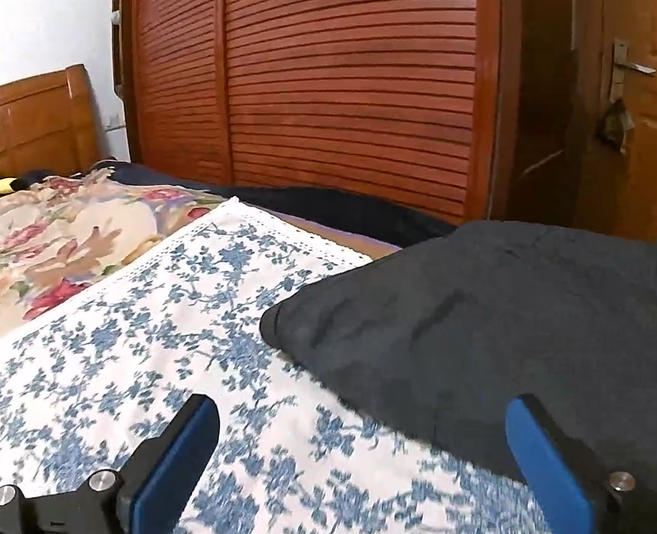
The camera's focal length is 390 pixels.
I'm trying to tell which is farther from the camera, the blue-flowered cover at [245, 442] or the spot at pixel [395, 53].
spot at pixel [395, 53]

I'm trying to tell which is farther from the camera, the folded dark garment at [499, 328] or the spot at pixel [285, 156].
spot at pixel [285, 156]

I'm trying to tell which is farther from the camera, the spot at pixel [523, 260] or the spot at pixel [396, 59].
spot at pixel [396, 59]

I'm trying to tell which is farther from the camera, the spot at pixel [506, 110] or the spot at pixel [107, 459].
spot at pixel [506, 110]

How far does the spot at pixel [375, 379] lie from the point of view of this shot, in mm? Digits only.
282

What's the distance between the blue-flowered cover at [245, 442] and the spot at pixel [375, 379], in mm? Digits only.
120

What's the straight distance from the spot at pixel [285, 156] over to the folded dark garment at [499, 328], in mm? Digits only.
654

